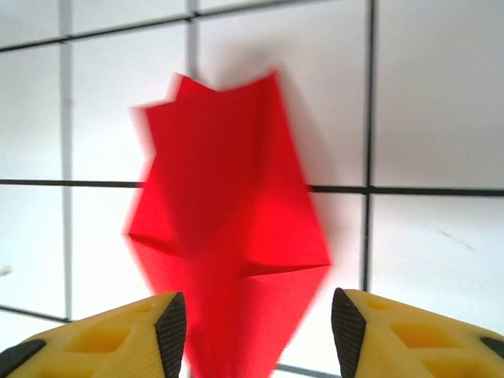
Prompt: How far does the red paper at <224, 231> sit to either side of the jaws, in meters?
Response: 0.016 to the left

